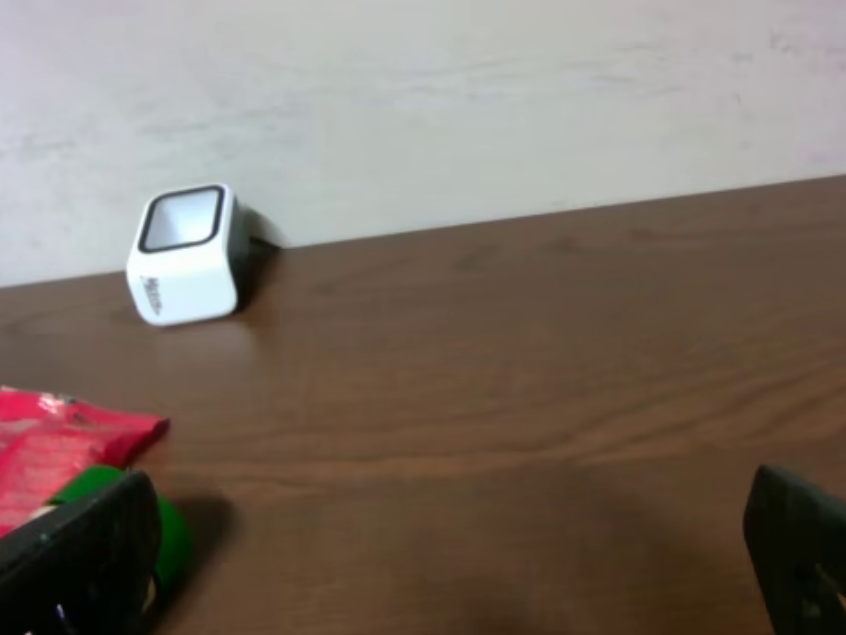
What is the fingertip distance to the package at (47, 435)?
A: 0.159 meters
B: 0.342 meters
C: 0.074 meters
D: 0.034 meters
-> B: 0.342 meters
